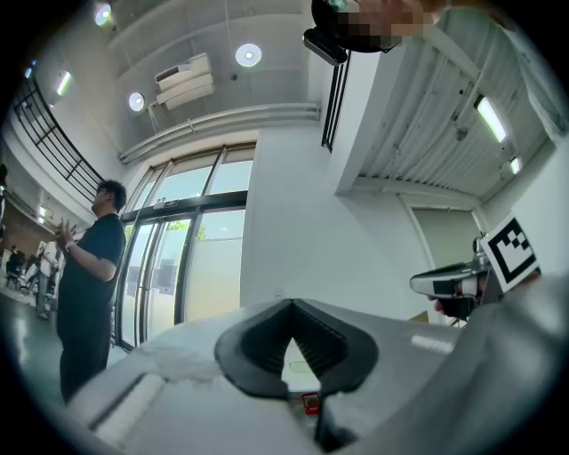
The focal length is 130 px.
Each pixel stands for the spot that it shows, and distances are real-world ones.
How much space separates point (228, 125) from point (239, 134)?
0.446 m

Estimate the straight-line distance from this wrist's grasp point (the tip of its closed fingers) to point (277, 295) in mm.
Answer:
1180

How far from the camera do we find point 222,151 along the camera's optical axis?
9.033ft

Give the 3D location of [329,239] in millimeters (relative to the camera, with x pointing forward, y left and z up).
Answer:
(1399, -439, -96)

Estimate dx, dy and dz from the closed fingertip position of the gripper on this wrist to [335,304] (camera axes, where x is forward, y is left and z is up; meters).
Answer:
(1.001, -0.427, -0.629)

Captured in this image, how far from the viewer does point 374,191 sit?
1675 mm

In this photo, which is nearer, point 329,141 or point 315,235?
point 315,235

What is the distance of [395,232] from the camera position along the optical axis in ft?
4.680

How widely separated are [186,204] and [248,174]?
4.079 feet

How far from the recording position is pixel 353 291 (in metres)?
1.153

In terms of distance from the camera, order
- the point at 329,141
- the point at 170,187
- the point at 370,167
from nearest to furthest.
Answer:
the point at 370,167 < the point at 329,141 < the point at 170,187

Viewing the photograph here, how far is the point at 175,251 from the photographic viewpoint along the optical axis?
1.658 metres

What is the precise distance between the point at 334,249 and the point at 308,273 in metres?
0.378

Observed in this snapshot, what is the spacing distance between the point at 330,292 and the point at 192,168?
3755 mm

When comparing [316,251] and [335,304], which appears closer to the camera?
[335,304]

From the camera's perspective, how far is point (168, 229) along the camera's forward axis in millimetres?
1840

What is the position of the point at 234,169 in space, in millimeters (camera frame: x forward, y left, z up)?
(2489, 1103, 1254)

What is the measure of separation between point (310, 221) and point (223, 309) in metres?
1.446

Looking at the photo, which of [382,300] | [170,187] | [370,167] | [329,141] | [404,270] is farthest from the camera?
[170,187]

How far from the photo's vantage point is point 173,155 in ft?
9.249

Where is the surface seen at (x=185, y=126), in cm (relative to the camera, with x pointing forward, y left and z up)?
(242.5, 265.1, 268.5)

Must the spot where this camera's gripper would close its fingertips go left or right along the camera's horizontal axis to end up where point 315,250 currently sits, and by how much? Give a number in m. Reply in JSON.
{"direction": "right", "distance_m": 0.267}

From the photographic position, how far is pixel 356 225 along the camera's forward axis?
4.831 feet

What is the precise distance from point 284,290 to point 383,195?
186.6 cm

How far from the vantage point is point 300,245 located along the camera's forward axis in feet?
4.515

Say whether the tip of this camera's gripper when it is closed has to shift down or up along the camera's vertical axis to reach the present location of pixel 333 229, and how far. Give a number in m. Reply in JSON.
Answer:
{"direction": "up", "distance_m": 0.063}

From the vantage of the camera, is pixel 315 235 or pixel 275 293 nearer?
pixel 275 293
